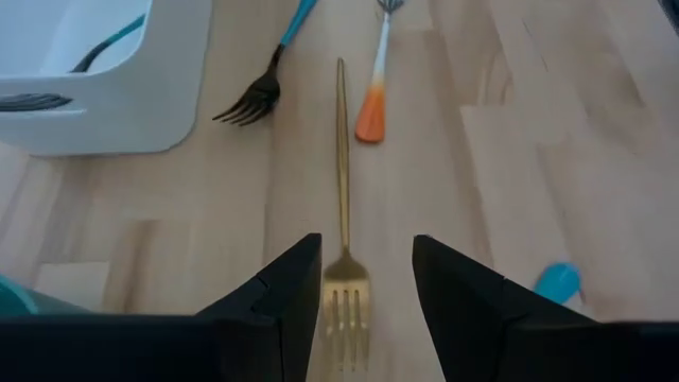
The arm brings its fingertips to the handle at (343, 131) by translating the gripper 1 centimetre to the left, 1 centimetre up and 15 centimetres forward.
Moving straight along its axis, the tool tip reaches the level of the blue-handled fork at (256, 104) after 16 centimetres.
Measured left/right from the fingertips, the blue-handled fork at (256, 104) sits 7 centimetres to the left.
Projected onto the approach axis, the distance from the fingertips to the gold fork at (345, 276) comes to 8 centimetres.
